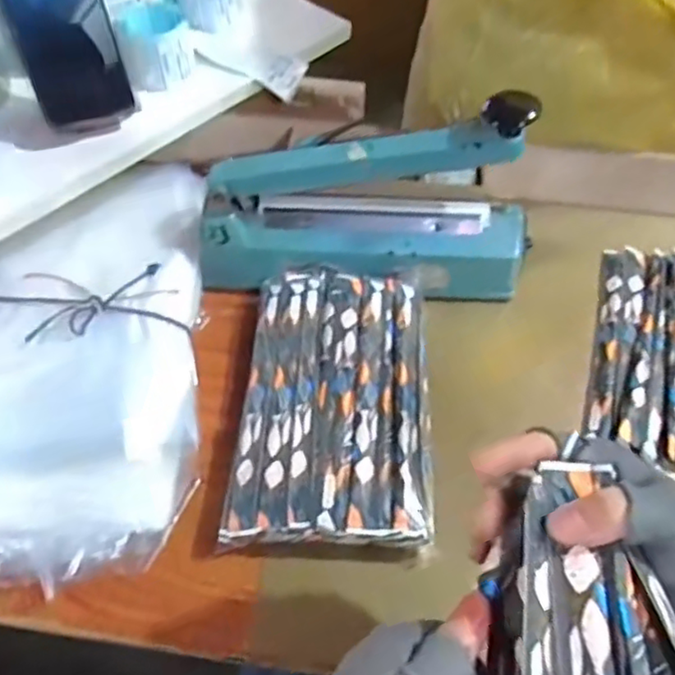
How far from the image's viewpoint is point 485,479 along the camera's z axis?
1.052 feet

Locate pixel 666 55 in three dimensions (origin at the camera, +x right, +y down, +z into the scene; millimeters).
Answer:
(279, -239, 539)

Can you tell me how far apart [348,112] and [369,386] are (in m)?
0.303

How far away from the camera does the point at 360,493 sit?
475mm

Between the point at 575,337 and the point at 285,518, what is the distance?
479 mm

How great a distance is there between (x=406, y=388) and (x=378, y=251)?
0.138 meters

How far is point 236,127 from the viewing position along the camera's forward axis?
67.2 centimetres

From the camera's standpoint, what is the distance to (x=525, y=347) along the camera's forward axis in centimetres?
79.1

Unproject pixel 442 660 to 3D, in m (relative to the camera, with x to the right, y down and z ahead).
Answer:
(0.045, 0.140, 0.276)

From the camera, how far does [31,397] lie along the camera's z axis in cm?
50.8

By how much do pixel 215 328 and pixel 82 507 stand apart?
0.202 m

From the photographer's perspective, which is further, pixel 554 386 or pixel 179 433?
pixel 554 386

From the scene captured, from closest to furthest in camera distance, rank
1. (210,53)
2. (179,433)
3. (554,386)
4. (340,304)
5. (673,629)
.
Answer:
(673,629)
(179,433)
(340,304)
(210,53)
(554,386)

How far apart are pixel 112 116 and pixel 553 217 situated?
0.487 m

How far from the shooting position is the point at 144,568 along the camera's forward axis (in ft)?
1.585

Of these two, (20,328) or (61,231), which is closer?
(20,328)

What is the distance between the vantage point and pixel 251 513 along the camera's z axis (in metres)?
0.471

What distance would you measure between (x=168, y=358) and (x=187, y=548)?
0.530ft

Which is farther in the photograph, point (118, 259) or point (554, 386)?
point (554, 386)

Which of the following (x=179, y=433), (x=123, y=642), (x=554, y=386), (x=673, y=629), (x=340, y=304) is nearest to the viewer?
(x=673, y=629)

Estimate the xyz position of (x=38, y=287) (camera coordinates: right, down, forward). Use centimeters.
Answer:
(-26.3, -4.4, 55.8)

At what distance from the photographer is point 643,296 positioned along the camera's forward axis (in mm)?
619

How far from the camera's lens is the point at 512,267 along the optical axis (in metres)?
0.597
